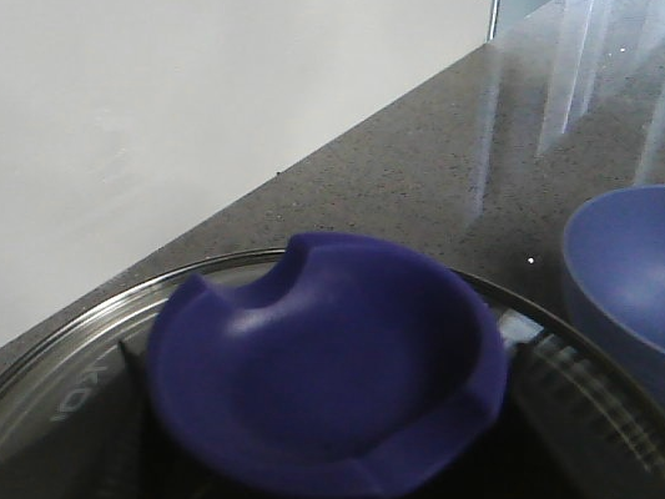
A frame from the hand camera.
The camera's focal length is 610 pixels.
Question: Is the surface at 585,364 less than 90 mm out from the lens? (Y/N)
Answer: N.

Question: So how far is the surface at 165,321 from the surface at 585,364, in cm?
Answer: 11.2

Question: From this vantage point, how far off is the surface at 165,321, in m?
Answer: 0.103

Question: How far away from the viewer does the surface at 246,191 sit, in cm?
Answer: 48.4

